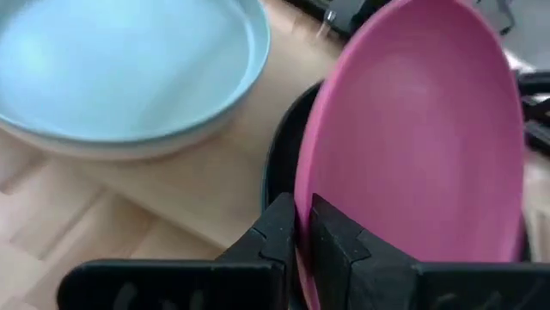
### To turn away from the pale plate near (129, 147), should the wrist camera pan right or left?
right

### From which side should air be blown at the pale plate near (129, 147) to move it away from the photo's middle, right or left?
right

